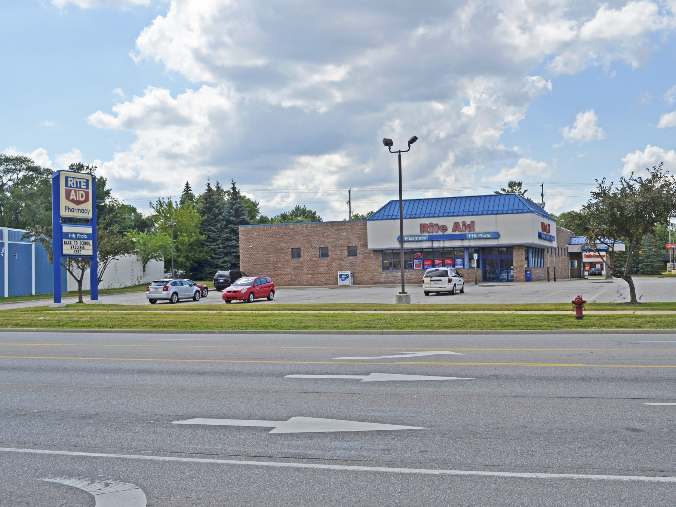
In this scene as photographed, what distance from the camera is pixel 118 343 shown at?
1583 cm

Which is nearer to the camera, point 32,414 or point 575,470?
point 575,470

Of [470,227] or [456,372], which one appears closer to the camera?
[456,372]

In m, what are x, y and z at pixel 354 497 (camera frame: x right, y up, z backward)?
(0.12, -1.85, -4.48)

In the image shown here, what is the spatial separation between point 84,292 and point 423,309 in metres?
36.8

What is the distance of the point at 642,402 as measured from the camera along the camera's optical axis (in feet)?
23.8

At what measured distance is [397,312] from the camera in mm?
21801

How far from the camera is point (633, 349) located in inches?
480

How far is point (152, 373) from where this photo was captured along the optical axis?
10.5 metres

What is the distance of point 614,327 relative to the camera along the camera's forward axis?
16134 millimetres

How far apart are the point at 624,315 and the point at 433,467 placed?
1551 cm

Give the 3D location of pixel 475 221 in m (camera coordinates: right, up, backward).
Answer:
(12.29, 2.86, -52.65)

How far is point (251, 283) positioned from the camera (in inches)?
1374

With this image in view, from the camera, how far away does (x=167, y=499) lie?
15.0 ft

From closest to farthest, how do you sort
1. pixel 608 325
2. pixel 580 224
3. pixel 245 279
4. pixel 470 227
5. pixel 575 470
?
pixel 575 470 < pixel 608 325 < pixel 580 224 < pixel 245 279 < pixel 470 227

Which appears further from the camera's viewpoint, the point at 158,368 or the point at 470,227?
the point at 470,227

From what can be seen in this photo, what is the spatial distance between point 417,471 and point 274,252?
5502 centimetres

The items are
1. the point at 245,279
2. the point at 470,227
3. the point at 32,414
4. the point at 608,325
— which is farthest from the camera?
the point at 470,227

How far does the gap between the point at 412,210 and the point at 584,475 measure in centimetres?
5182

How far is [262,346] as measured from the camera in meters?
14.5

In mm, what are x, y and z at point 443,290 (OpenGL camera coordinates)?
(6312, -2208, -35339)

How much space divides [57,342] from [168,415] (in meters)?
10.5

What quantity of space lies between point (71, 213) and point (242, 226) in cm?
2970
